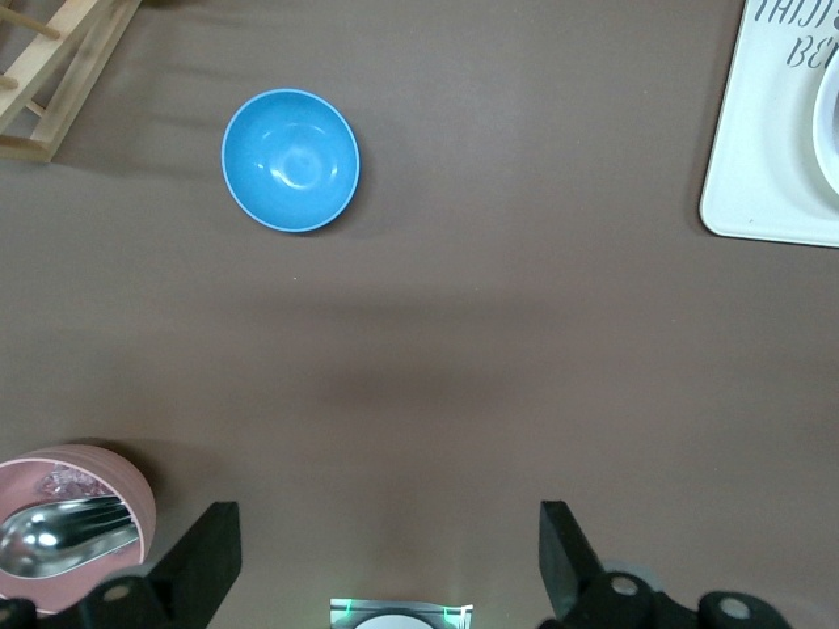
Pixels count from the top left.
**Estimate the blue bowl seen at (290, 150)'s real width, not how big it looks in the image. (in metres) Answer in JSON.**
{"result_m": 0.133}

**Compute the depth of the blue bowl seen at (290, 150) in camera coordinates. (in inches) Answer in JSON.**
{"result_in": 20.6}

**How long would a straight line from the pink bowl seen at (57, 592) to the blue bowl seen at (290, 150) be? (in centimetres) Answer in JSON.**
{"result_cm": 56.6}

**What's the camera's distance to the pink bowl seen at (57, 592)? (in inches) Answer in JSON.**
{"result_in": 22.7}

